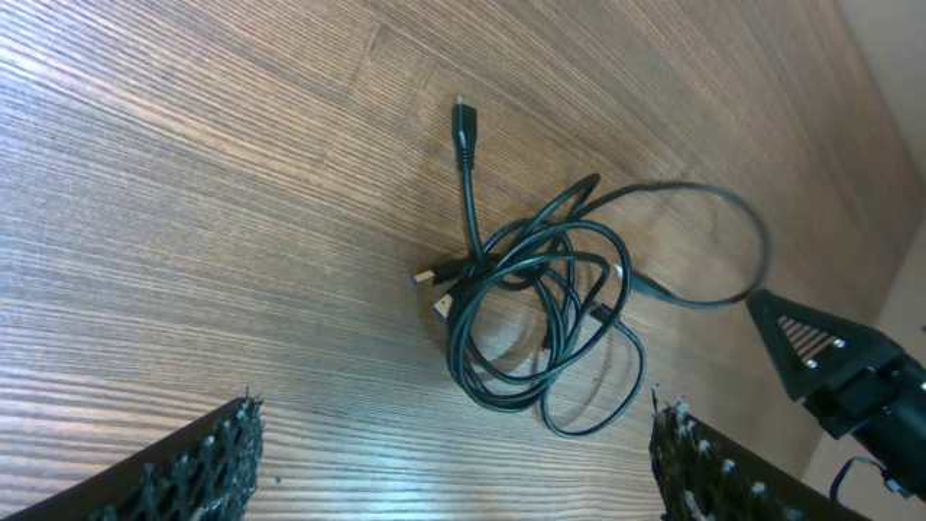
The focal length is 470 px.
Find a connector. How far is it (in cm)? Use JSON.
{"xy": [465, 113], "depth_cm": 28.4}
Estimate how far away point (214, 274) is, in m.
0.237
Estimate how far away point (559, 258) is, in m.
0.318
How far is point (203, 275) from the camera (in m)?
0.234
